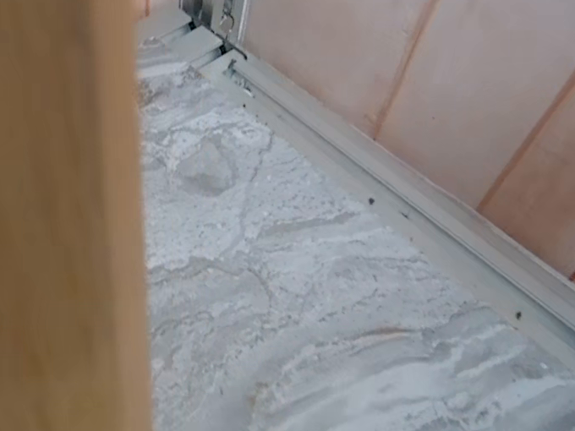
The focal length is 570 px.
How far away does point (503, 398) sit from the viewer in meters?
0.25

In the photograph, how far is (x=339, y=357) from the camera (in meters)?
0.24

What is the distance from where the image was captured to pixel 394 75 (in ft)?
1.21

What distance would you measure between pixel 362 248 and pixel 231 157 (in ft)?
0.25

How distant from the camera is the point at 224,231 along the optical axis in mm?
272

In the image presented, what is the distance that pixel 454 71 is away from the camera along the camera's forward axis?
35.0 cm

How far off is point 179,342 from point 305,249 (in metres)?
0.07

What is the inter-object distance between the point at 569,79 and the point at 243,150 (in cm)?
14.4

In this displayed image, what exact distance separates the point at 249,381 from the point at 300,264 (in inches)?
2.43

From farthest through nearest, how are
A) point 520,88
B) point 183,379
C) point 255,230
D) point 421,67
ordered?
1. point 421,67
2. point 520,88
3. point 255,230
4. point 183,379

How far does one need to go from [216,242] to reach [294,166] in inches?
2.44

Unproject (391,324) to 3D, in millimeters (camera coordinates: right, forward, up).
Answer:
(40, 259, -44)

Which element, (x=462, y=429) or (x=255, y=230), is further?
(x=255, y=230)

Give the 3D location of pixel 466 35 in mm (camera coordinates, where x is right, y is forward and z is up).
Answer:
(79, 339, 79)

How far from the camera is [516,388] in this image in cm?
25.3

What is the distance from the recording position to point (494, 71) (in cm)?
33.8

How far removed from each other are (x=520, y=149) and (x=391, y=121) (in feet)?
0.23

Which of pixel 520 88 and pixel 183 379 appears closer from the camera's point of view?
pixel 183 379

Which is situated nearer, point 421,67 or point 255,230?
point 255,230

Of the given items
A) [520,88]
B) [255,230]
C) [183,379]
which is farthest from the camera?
[520,88]

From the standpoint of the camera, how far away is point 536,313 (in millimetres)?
285

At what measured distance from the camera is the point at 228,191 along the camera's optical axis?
0.29m

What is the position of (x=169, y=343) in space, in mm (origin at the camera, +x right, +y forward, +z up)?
(-48, 229, -49)
